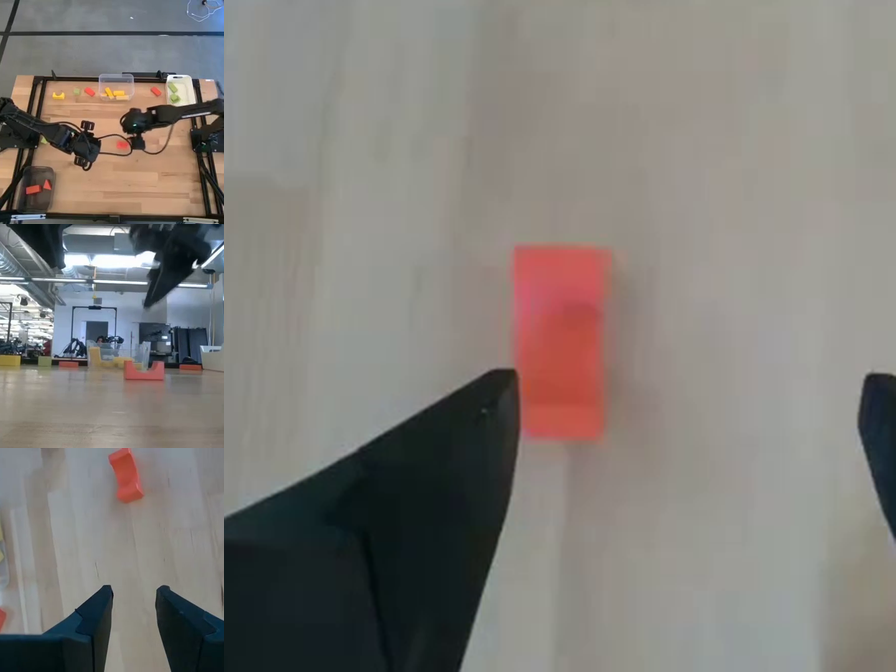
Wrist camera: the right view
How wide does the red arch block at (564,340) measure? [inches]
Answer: About 1.1 in.
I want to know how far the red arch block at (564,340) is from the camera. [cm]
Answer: The red arch block at (564,340) sits about 20.8 cm away.
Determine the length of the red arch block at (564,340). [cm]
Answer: Roughly 6.2 cm at its longest.
